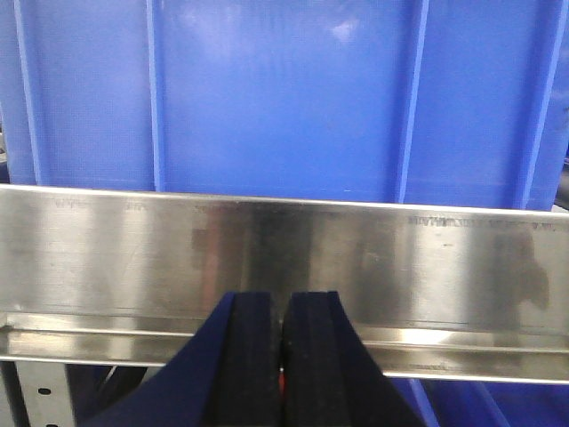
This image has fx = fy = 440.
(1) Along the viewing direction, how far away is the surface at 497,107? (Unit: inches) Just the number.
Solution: 9.0
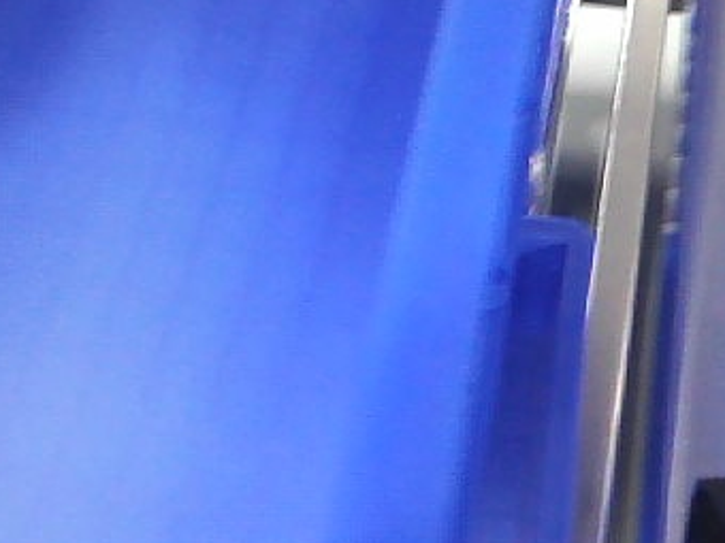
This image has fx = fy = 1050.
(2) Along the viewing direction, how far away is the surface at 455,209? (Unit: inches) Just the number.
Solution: 7.2
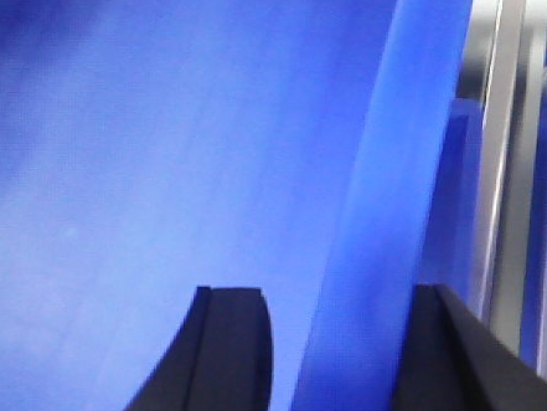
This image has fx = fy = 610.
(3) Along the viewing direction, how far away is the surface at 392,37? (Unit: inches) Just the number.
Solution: 6.0
